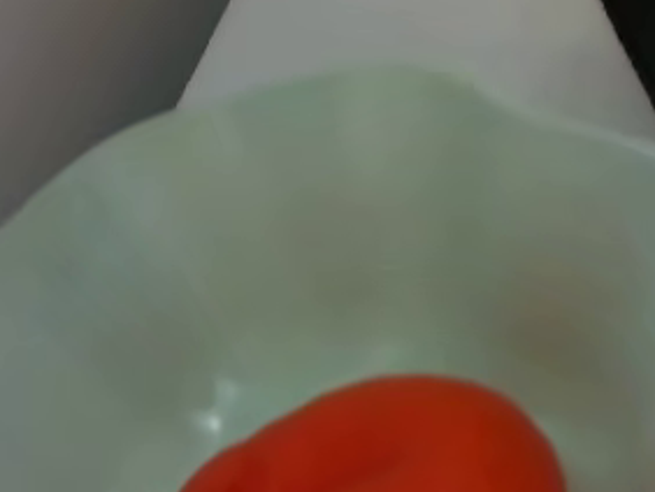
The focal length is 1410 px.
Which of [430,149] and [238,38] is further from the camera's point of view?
[238,38]

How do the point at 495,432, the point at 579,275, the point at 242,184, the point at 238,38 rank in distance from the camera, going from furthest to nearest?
the point at 238,38 → the point at 242,184 → the point at 579,275 → the point at 495,432

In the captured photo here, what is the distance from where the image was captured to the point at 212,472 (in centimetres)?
28.1

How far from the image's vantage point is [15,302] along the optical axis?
0.326 metres

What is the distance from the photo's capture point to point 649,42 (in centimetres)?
28.0

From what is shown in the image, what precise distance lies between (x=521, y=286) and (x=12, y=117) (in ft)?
0.569

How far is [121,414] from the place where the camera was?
339 mm

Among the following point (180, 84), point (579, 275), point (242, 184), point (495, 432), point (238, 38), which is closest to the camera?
point (495, 432)

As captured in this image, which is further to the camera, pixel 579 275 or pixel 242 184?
pixel 242 184

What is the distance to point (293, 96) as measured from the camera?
0.307m

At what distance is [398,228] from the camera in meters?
0.316

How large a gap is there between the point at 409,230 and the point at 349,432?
6.7 cm

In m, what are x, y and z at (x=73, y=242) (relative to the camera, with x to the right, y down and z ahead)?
(-0.059, -0.001, 0.327)

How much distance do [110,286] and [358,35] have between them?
0.324 ft

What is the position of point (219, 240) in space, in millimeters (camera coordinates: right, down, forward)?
(-25, -1, 328)

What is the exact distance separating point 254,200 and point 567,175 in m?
0.077

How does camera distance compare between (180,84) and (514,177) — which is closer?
(514,177)

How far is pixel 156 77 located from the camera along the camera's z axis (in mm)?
447

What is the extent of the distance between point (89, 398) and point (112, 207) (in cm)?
4.7

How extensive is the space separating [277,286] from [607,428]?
0.278ft

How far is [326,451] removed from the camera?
0.262 metres

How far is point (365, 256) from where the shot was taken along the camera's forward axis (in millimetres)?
323

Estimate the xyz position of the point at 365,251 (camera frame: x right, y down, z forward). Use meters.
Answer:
(0.009, 0.001, 0.323)
